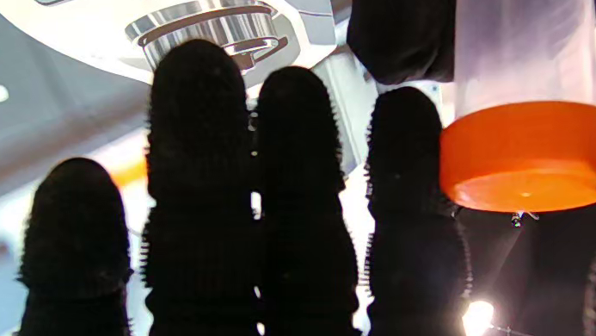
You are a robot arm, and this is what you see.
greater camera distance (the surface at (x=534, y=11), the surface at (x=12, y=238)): the surface at (x=12, y=238)
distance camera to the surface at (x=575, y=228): 351.1 centimetres
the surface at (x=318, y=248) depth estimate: 9.6 centimetres
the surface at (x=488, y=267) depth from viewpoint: 332.1 centimetres
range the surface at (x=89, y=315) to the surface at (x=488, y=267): 359.0 centimetres
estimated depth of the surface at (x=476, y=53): 10.6 centimetres
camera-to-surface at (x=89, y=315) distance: 9.3 centimetres
